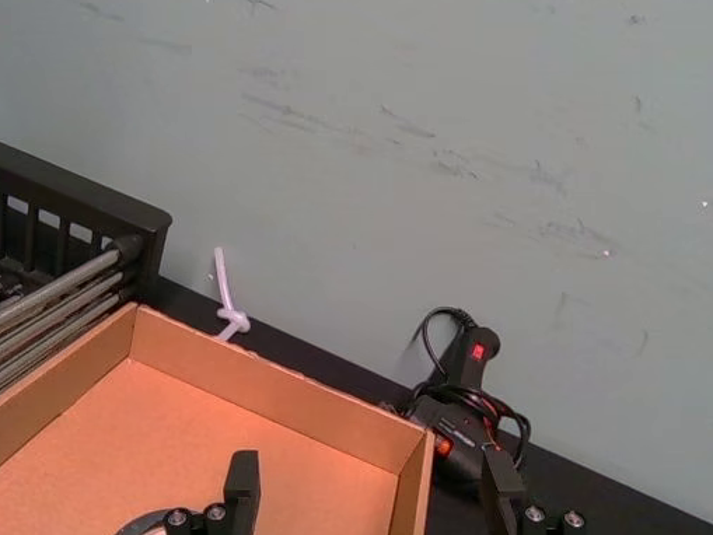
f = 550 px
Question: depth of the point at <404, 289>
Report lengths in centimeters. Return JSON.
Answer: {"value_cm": 40.5}

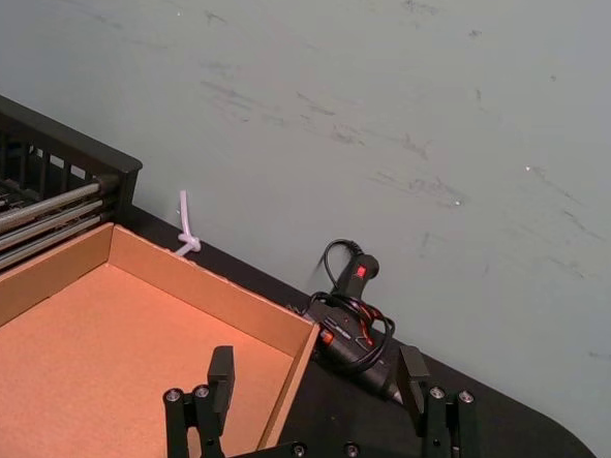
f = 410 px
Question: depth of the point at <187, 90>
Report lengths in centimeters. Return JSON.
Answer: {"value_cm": 40.4}

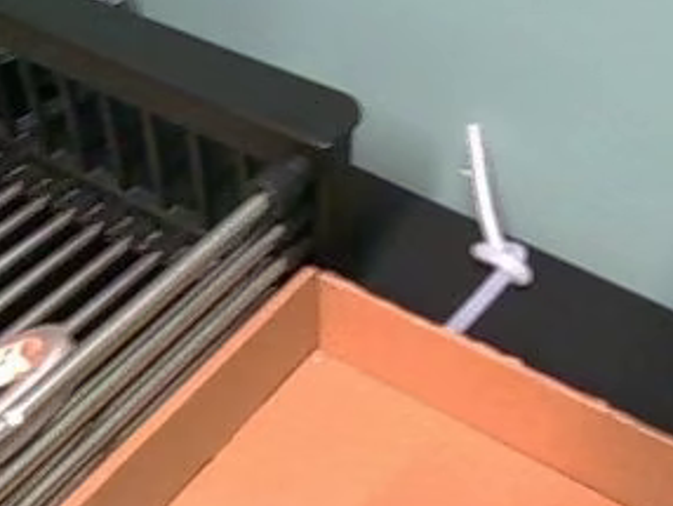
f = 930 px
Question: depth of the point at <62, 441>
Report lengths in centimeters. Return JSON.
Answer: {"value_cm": 25.1}

